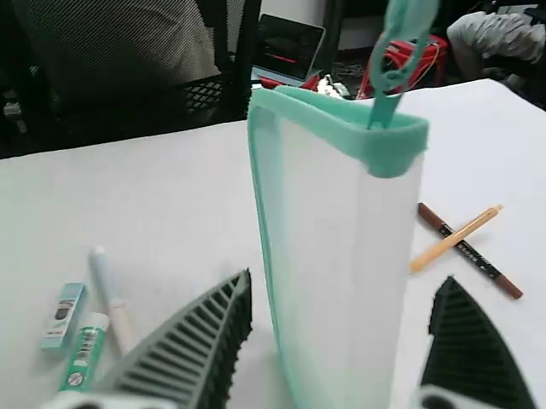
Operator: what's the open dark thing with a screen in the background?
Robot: a laptop
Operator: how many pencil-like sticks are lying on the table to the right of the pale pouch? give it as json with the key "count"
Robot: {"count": 2}
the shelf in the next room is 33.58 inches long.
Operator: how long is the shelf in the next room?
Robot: the shelf in the next room is 33.58 inches long.
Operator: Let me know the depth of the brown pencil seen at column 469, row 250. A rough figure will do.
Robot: I'd estimate 400 millimetres.
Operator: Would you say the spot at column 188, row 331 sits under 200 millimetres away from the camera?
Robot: Yes.
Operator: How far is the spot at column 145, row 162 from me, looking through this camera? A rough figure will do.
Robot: 493 millimetres, roughly.
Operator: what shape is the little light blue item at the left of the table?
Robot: a small rectangular box
